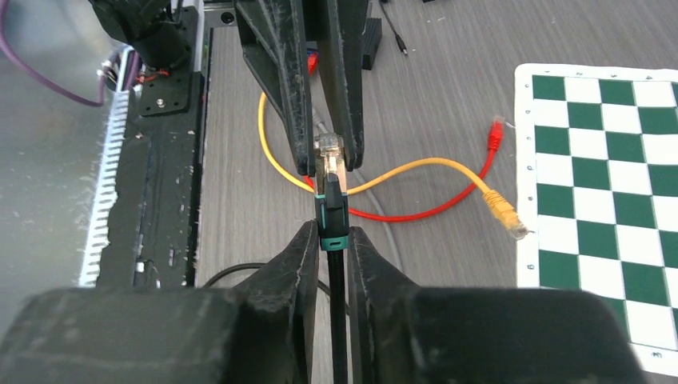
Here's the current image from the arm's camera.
Depth check: which is nearer the camera, the plug at pixel (329, 158) or the surface at (237, 266)?
A: the plug at pixel (329, 158) B: the surface at (237, 266)

A

How far is the surface at (24, 113) from me, looking through this camera?
A: 188.6 centimeters B: 96.9 centimeters C: 49.8 centimeters

C

I want to know how far the surface at (225, 231) is from the camera.
A: 39.5 centimeters B: 79.8 centimeters

A

Depth estimate for the surface at (409, 233), please.
A: 37.0 centimeters B: 71.4 centimeters

A

Would the surface at (63, 197) be more than 93 centimeters from the camera in this shot?
A: Yes B: No

B

How far off is the surface at (560, 30) from whoever took this picture?
A: 22.7 centimeters B: 89.0 centimeters C: 45.0 centimeters D: 11.5 centimeters

C

How far away from the viewer does the surface at (512, 273) sit?
A: 34.2 centimeters B: 56.3 centimeters

A

How far is the surface at (512, 273) away from the plug at pixel (329, 158)?
A: 49.4 centimeters B: 29.4 centimeters C: 17.5 centimeters D: 10.4 centimeters

B

